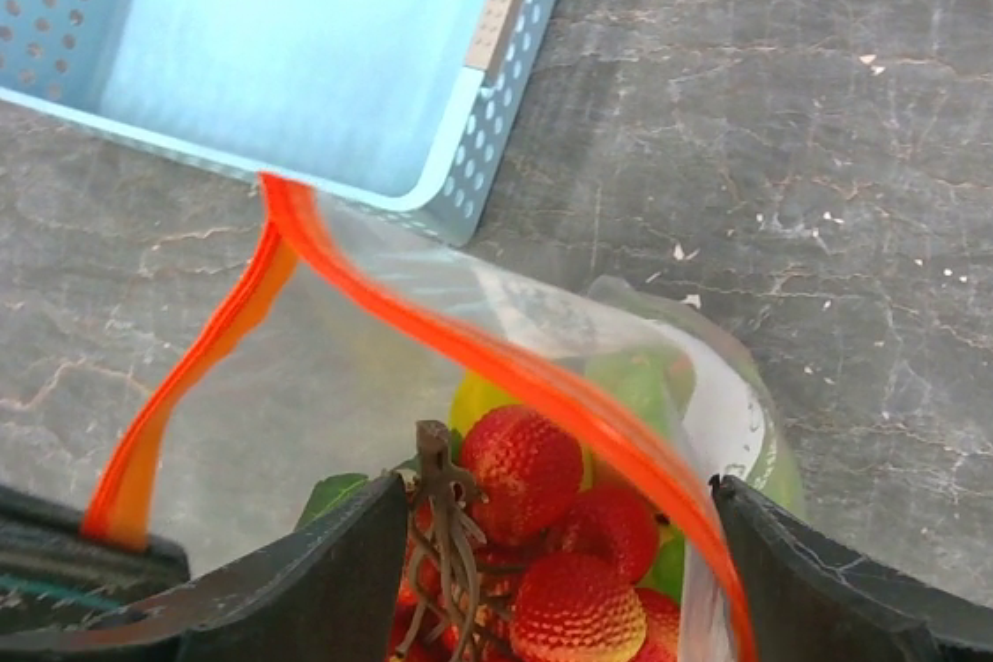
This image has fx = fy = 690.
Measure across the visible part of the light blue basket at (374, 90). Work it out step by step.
Actual size ~ 22.1 cm
Opposite edges: (43, 112), (515, 112)
Size in the image = 515 - 43 = 472 px
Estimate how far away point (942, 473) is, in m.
0.313
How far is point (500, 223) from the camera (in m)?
0.360
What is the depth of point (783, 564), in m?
0.099
